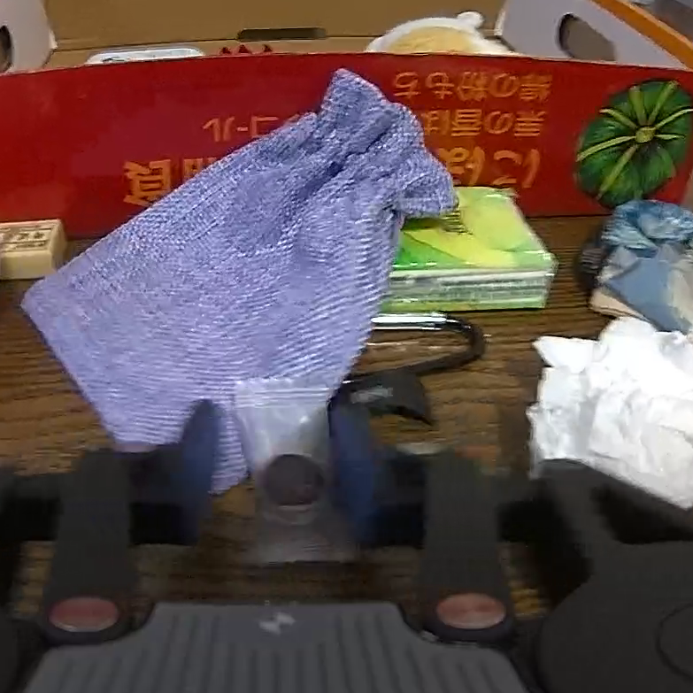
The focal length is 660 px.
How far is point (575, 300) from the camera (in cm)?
21.9
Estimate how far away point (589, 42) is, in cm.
32.7
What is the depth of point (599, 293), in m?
0.212
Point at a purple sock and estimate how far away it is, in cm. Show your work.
Position in the image: (249, 268)
Edge pixels: (95, 412), (443, 167)
Size in pixels = sqrt((443 - 95)^2 + (412 - 167)^2) = 426 px
Physical size ≈ 13.0 cm
Distance = focal length * physical size / size in pixels = 660 * 13.0 / 426 = 20.1 cm
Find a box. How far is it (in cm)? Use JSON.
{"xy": [62, 160], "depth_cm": 22.1}
